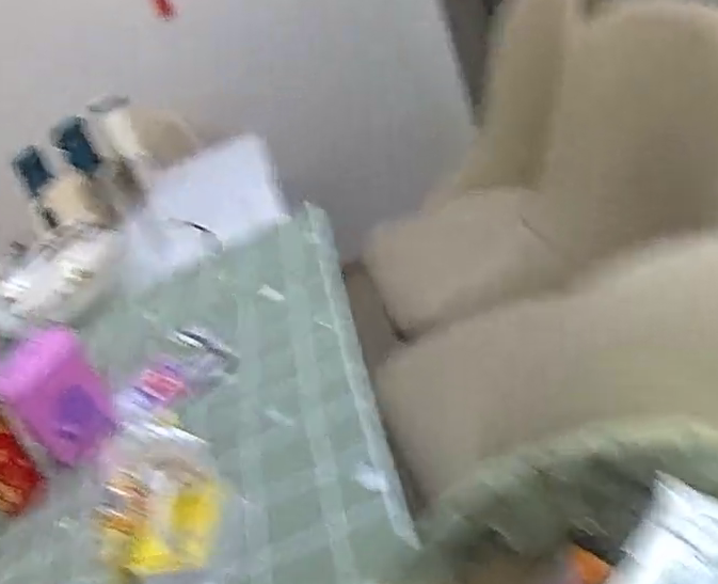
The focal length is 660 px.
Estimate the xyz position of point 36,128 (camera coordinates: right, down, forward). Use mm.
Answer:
(-1100, -581, 1981)

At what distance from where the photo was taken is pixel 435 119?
224.9 centimetres

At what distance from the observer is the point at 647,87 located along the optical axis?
74.8 cm

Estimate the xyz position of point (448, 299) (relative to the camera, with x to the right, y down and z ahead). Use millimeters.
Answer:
(153, 13, 1129)

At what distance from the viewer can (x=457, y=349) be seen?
104.0 cm

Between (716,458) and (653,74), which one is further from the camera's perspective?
(653,74)

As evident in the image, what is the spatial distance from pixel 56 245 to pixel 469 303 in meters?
0.730

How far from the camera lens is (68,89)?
6.428 feet

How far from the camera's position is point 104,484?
47.7cm

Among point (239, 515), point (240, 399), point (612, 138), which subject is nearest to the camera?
point (239, 515)

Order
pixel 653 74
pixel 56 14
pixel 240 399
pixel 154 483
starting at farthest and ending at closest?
pixel 56 14 → pixel 653 74 → pixel 240 399 → pixel 154 483

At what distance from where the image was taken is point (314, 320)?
54.3 centimetres

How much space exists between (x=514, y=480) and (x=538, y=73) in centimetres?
109.3

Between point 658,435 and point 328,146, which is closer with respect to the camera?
point 658,435

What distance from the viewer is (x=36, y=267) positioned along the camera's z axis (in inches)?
38.24

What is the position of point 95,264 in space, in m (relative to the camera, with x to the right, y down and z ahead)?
(-0.368, -0.053, 0.866)

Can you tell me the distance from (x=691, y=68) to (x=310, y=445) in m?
0.597

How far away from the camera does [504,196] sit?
140.6 centimetres

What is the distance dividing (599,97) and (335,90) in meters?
1.432

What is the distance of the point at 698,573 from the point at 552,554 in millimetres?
73

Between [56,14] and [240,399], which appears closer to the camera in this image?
[240,399]

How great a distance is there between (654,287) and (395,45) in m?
2.038

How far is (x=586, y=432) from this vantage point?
0.260 m
